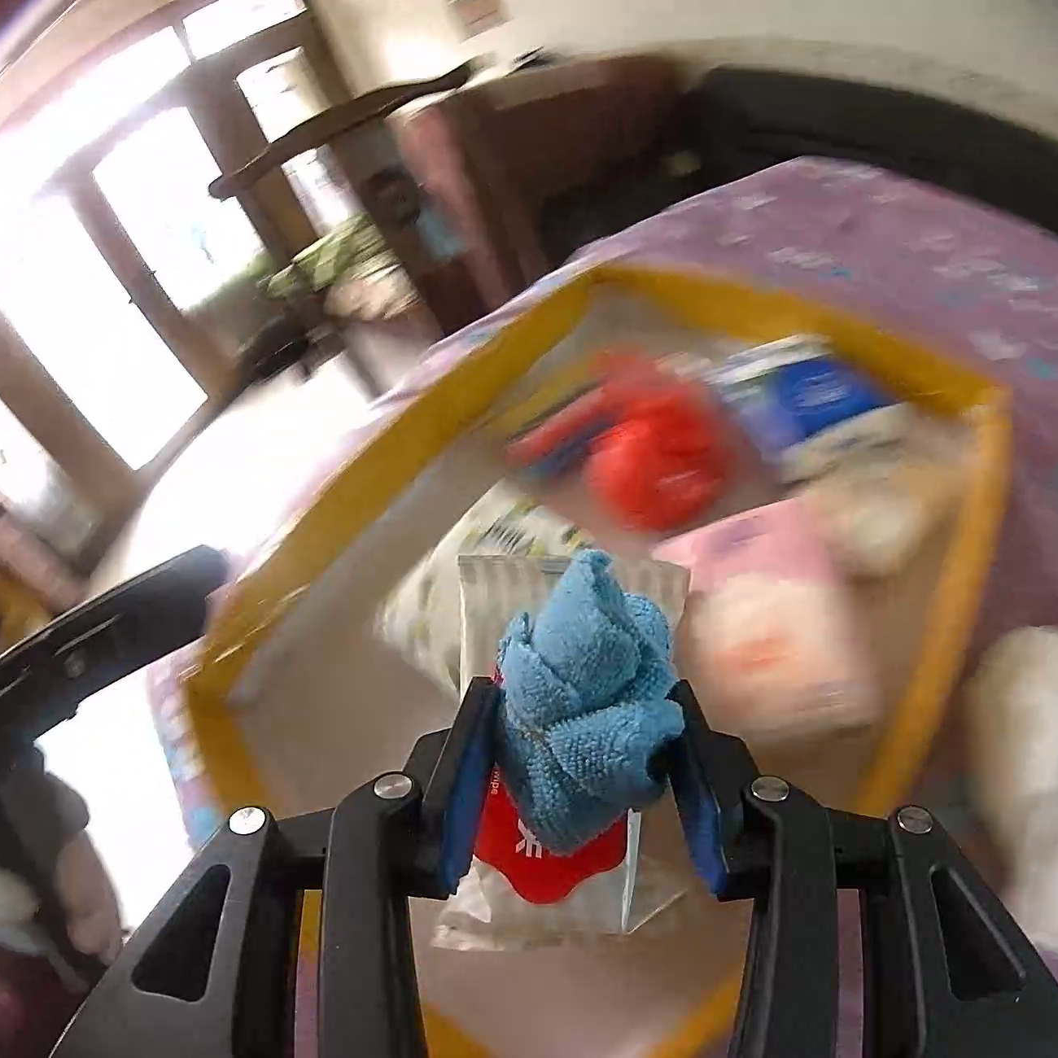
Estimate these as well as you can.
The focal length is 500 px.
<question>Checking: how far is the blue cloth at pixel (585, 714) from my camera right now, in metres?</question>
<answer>approx. 0.093 metres</answer>
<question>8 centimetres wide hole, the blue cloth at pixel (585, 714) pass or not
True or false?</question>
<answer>true</answer>
